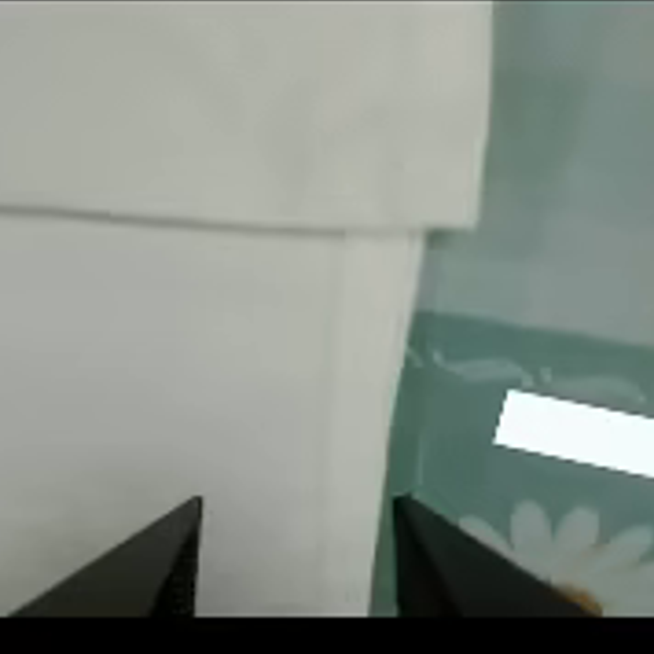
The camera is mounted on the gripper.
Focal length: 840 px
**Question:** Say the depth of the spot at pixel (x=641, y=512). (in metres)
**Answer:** 0.318m

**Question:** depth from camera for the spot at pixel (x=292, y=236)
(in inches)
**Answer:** 10.7in

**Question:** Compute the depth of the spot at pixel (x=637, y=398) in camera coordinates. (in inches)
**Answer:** 11.4in

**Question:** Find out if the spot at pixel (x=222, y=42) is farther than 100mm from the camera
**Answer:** yes

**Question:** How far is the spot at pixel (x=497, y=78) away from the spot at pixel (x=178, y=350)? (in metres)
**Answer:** 0.146m

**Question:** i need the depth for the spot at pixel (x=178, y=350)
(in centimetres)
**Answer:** 30.7cm

